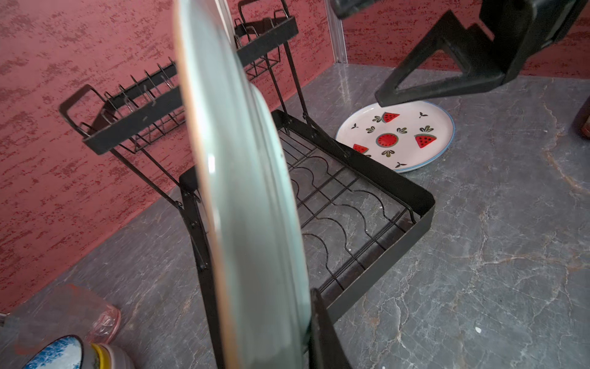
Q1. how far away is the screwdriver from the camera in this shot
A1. not in view

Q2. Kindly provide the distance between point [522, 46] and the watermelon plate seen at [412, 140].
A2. 28.0 cm

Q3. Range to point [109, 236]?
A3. 56.0 cm

